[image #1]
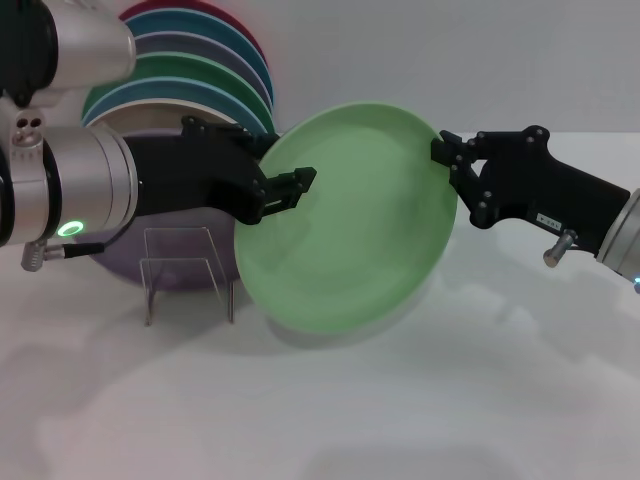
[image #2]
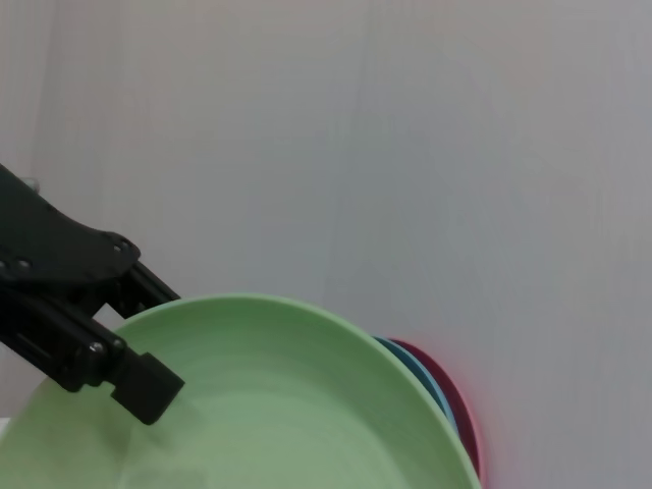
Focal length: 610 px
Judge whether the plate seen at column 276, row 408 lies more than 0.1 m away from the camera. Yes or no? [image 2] Yes.
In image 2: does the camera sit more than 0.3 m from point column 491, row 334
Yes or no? Yes.
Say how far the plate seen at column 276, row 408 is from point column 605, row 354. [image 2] 0.275 m.
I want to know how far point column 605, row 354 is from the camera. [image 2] 0.443 m.
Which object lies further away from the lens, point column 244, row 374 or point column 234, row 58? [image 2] Point column 234, row 58.
